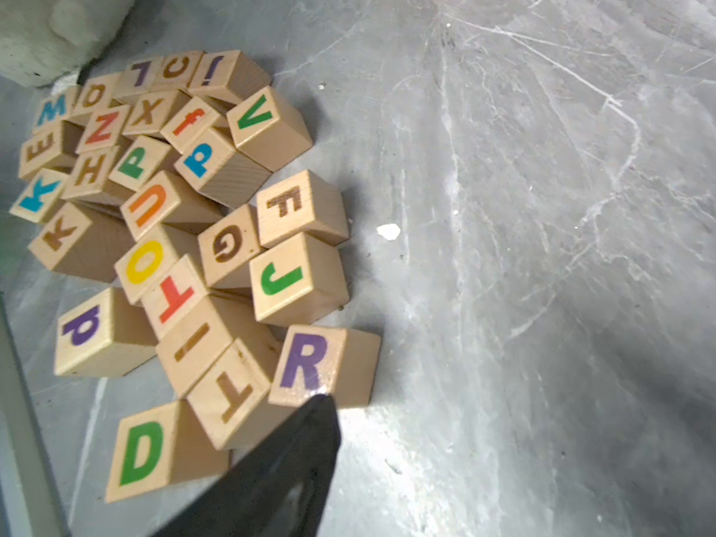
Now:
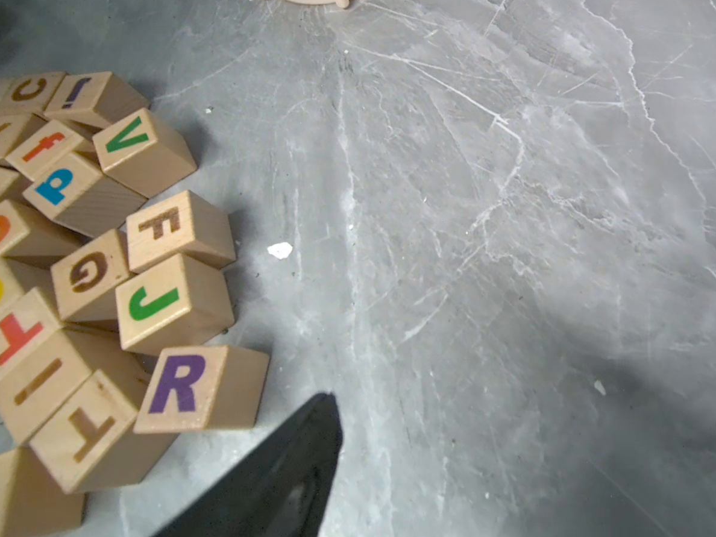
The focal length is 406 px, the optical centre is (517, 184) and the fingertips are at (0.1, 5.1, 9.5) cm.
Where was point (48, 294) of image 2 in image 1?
[197, 261]
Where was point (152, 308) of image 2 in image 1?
[280, 284]
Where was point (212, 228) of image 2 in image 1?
[328, 207]
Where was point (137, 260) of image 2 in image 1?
[266, 235]
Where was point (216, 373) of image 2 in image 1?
[336, 356]
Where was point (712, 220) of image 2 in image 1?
out of view
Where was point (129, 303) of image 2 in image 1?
[261, 277]
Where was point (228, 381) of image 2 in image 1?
[347, 364]
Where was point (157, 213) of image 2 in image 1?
[282, 190]
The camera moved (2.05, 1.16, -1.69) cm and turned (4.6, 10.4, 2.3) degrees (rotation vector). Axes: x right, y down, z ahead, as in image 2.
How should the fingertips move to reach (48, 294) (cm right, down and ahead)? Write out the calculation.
In image 1: (197, 261)
Lens distortion: small
Corrected for the turn = (197, 261) rotated by (-4.6, -10.4, -2.3) degrees = (51, 331)
Disparity in y = 331 - 294 = 37 px
Pixels from centre = 331 - 184 = 147 px
Depth = (focal length * move down - pixels from centre * move ahead) / disparity = (406 * 1.16 - 147 * (-1.69)) / 37 = (470.96 - (-248.43)) / 37 = 719.39 / 37 = 19.4 cm
Right of the camera: about -22.5 cm
Down from the camera: about 4.9 cm
From the fingertips = (right, down, depth) - fingertips = (-22.5, 4.9, 19.4) - (0.1, 5.1, 9.5) = (-22.6, -0.2, 9.9) cm
Between the fingers? no
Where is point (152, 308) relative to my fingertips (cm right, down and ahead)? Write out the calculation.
In image 1: (280, 284)
Lens distortion: small
Corrected for the turn = (280, 284) rotated by (-4.6, -10.4, -2.3) degrees = (165, 349)
Disparity in y = 349 - 308 = 41 px
Pixels from centre = 349 - 184 = 165 px
Depth = (focal length * move down - pixels from centre * move ahead) / disparity = (406 * 1.16 - 165 * (-1.69)) / 41 = (470.96 - (-278.85)) / 41 = 749.81 / 41 = 18.3 cm
Right of the camera: about -16.6 cm
Down from the camera: about 5.2 cm
From the fingertips = (right, down, depth) - fingertips = (-16.6, 5.2, 18.3) - (0.1, 5.1, 9.5) = (-16.7, 0.1, 8.8) cm
Between the fingers? no
